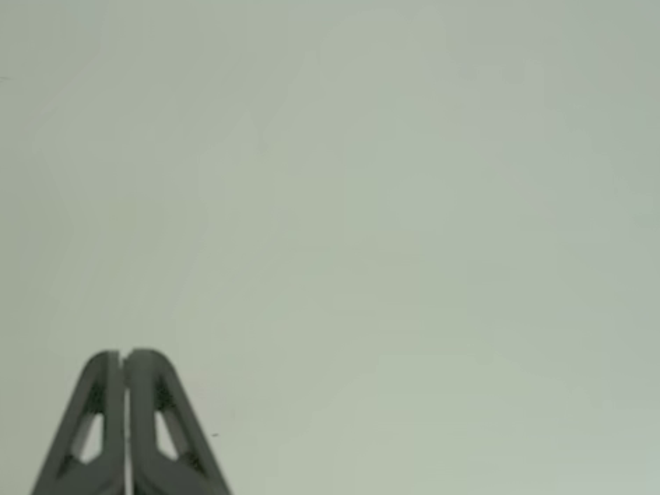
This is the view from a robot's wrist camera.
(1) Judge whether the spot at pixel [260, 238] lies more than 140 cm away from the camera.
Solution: No.
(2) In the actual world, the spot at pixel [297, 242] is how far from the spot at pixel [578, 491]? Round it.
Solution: ~52 cm
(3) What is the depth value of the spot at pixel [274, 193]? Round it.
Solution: 68 cm, roughly.
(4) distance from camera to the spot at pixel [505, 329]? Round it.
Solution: I'd say 81 cm.
